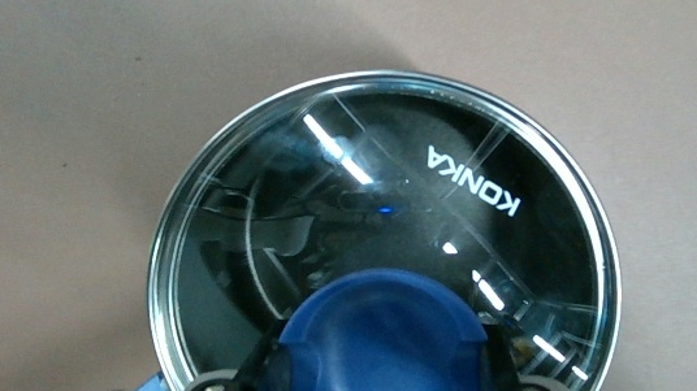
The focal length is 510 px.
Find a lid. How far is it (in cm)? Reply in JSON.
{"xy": [360, 170], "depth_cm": 20.2}
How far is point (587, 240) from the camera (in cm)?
18.1
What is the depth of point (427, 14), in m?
0.250
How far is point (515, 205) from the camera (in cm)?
19.1
